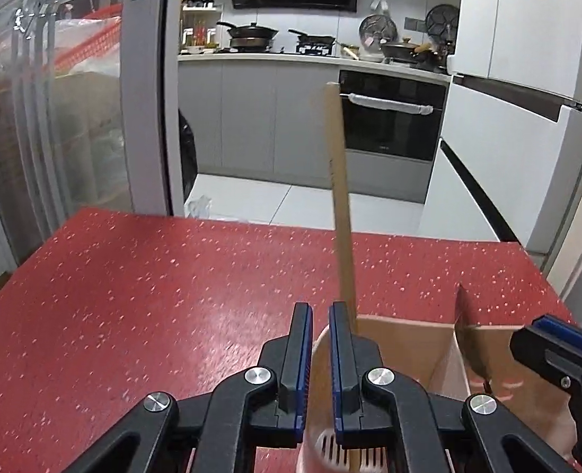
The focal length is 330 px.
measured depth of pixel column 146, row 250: 40.2 cm
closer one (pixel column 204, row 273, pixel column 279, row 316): Pixel column 279, row 316
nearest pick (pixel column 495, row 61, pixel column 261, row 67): Pixel column 495, row 61
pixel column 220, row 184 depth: 193.0 cm
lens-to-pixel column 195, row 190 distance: 185.3 cm
